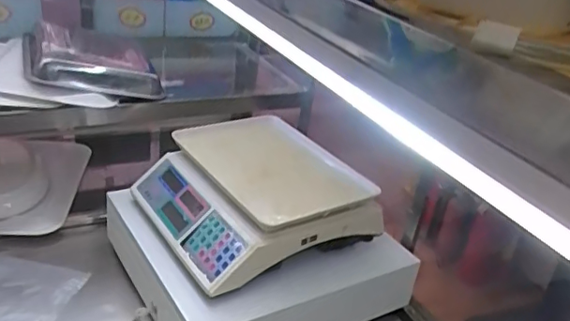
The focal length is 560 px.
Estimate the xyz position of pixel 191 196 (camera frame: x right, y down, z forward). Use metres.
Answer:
(-0.151, 0.058, 0.901)

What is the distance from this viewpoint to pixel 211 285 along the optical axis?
784 mm

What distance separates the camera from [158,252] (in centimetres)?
87.4

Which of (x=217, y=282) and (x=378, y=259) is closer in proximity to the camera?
(x=217, y=282)

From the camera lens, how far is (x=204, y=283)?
0.801 metres

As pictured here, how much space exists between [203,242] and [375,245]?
0.938 ft

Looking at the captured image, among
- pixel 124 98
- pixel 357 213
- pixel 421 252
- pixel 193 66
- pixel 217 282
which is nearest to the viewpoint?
pixel 217 282

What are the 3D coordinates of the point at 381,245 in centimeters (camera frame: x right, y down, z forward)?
(16.0, 14.1, 92.6)

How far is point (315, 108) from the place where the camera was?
4.065ft

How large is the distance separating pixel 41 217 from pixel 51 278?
0.139 metres

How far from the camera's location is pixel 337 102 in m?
1.304

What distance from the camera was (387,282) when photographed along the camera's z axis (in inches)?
35.30

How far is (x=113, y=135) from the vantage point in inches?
49.90

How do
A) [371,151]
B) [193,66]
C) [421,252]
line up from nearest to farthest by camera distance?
[371,151] < [193,66] < [421,252]

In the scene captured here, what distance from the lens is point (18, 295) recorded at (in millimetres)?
905

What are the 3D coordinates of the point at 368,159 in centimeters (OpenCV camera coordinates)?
(18.1, -0.3, 120.1)

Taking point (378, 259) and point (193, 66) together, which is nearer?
point (378, 259)

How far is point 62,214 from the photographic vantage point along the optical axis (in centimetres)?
102.0

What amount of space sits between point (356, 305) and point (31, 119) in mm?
608

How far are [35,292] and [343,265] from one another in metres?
0.503

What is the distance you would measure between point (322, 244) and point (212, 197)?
0.192 m

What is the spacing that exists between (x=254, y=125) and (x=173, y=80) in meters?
0.485

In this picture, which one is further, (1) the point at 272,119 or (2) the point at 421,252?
(2) the point at 421,252
